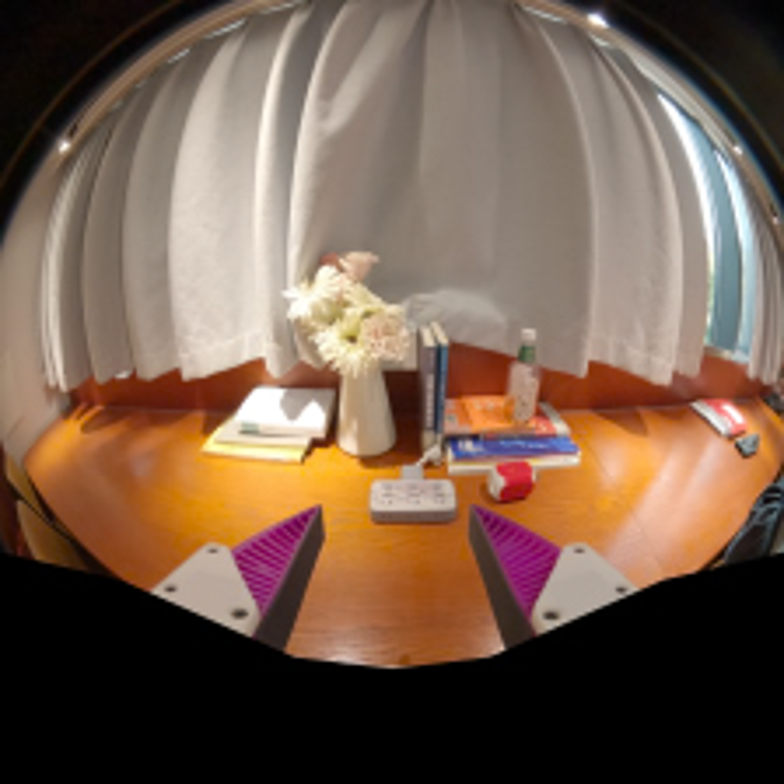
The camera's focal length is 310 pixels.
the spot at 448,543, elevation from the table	0.0 in.
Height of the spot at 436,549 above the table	0.0 in.
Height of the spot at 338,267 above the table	15.0 in.
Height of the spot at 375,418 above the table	3.3 in.
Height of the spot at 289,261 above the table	15.9 in.
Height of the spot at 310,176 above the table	22.2 in.
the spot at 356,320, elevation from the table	11.5 in.
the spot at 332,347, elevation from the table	10.1 in.
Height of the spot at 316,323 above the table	11.5 in.
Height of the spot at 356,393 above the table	5.5 in.
